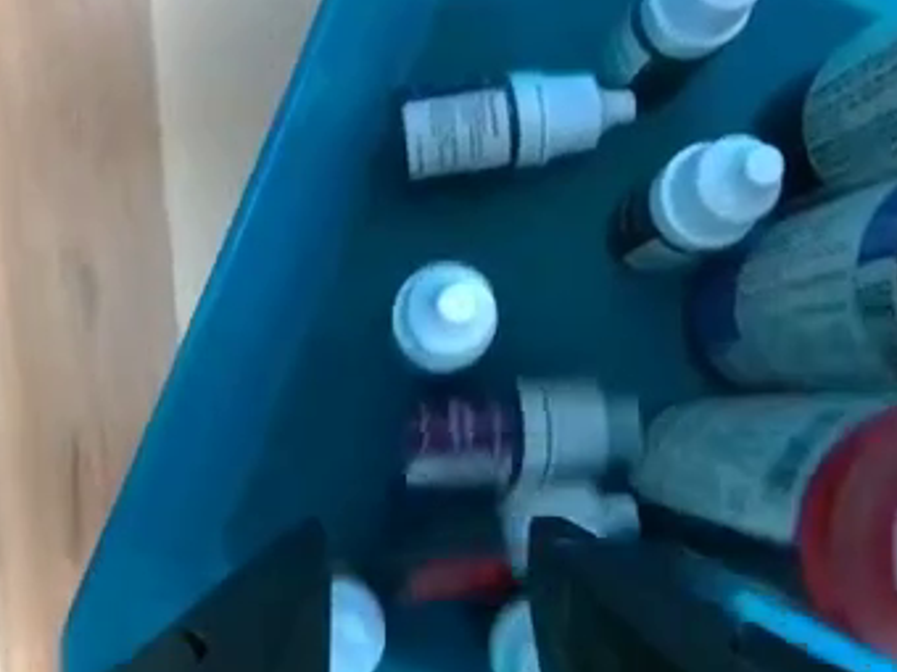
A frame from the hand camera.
If this photo were flipped left to right, which half would the white-capped bottle seen at (x=708, y=198) appear in, right or left? left
Which side edge of the frame is the white-capped bottle seen at (x=708, y=198) closest to: left or right? right
